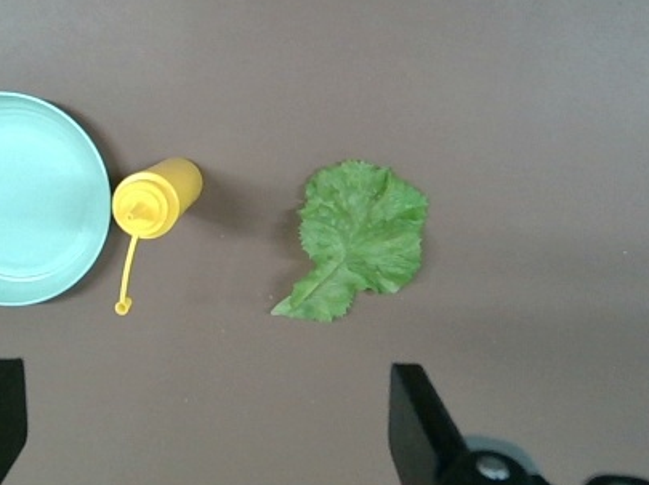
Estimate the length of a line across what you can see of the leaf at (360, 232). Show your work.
Physical size ≈ 14.0 cm
Edge pixels: (338, 315), (379, 167)
Apparent size = sqrt((379 - 338)^2 + (315 - 167)^2) = 154 px
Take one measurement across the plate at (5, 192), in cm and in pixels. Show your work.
Physical size ≈ 19.6 cm
Edge pixels: (6, 93), (6, 304)
Apparent size = 304 - 93 = 211 px
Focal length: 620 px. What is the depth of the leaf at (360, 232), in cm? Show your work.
Depth = focal length * physical size / apparent size = 620 * 14.0 / 154 = 56.4 cm
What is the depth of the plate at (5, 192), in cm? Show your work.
Depth = focal length * physical size / apparent size = 620 * 19.6 / 211 = 57.6 cm
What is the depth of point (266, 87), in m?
0.562
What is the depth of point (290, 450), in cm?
59.1
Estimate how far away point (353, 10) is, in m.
0.550
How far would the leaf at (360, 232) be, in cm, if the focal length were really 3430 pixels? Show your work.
Depth = focal length * physical size / apparent size = 3430 * 14.0 / 154 = 311.8 cm
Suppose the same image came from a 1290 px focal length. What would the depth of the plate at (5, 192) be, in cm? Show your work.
Depth = focal length * physical size / apparent size = 1290 * 19.6 / 211 = 119.8 cm
